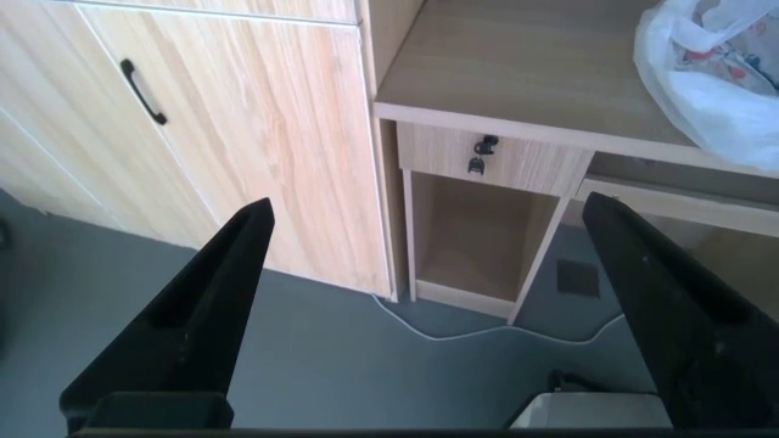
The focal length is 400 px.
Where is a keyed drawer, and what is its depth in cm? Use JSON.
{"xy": [542, 168], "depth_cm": 61.9}
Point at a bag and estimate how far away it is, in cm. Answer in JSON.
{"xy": [707, 41], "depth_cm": 60.0}
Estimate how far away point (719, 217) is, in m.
0.599
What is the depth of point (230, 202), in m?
0.907
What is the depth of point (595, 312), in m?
1.123
